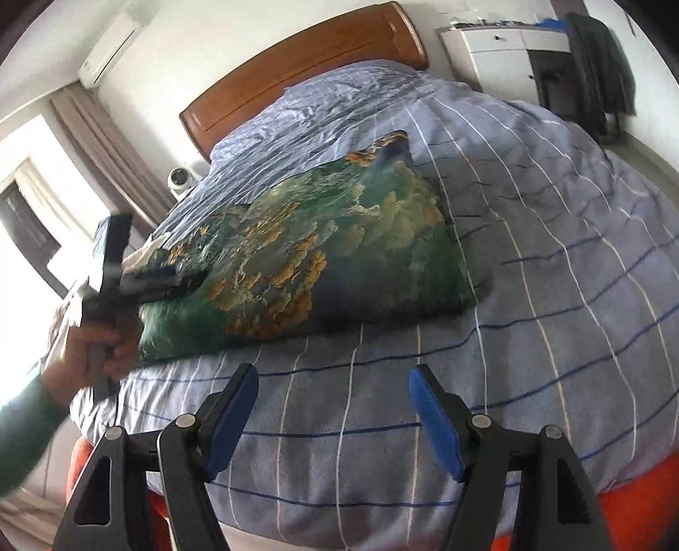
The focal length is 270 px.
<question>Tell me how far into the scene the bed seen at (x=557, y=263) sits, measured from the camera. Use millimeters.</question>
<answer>I'd say 161mm.</answer>
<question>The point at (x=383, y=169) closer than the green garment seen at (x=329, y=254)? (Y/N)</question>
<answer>N</answer>
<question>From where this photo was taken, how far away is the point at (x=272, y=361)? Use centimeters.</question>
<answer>22.2cm or so.</answer>
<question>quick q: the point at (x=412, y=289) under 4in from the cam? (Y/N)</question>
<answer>N</answer>
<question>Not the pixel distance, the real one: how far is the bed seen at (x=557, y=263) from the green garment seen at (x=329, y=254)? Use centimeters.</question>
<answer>That's roughly 18.4cm.</answer>
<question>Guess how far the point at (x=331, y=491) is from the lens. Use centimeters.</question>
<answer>I'd say 12.7cm.</answer>
